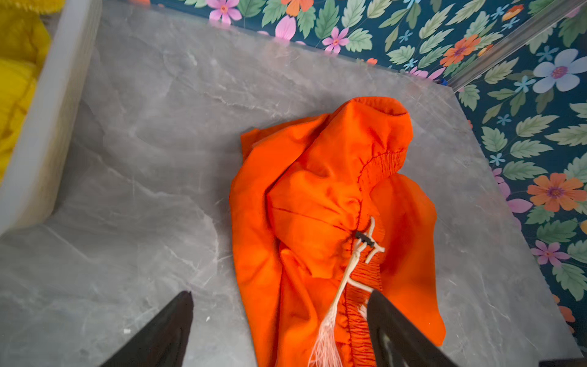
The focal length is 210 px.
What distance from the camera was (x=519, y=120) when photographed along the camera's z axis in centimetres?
54.8

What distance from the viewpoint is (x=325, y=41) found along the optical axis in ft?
1.492

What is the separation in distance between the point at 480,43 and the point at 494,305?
1.970ft

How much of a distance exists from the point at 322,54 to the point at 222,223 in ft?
1.275

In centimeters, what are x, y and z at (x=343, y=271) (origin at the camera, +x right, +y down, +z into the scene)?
(7.4, 9.6, 24.3)

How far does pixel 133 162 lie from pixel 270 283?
202 millimetres

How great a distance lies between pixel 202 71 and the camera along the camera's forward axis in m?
0.309

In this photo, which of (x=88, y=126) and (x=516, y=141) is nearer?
(x=88, y=126)

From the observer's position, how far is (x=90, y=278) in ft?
0.618

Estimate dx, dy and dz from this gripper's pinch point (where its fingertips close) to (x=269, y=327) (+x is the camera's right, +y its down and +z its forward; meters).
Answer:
(-0.012, 0.092, 0.126)

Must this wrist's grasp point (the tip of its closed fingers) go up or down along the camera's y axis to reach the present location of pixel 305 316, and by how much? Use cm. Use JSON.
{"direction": "down", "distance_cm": 7.8}

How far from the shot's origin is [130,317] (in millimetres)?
190

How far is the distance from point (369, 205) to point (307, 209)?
0.109m

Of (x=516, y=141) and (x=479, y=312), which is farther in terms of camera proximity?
(x=516, y=141)

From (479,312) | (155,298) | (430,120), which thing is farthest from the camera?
(430,120)

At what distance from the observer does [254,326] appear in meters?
0.219

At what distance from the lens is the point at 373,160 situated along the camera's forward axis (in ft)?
1.055

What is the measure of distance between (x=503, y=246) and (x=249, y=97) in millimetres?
616

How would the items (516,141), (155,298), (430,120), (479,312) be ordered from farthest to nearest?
(516,141) > (430,120) > (479,312) > (155,298)

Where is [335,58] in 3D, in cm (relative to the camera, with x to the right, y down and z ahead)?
(11.9, -26.2, 45.0)

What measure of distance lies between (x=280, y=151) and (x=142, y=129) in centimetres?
16.9

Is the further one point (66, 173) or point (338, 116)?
point (338, 116)

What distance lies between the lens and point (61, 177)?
0.200 m

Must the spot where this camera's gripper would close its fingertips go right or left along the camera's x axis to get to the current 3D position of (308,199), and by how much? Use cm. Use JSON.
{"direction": "right", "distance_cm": 3.2}

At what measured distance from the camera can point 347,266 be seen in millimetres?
233

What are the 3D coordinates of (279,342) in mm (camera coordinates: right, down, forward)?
(-2, 148, 207)

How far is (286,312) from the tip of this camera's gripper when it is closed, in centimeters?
14.8
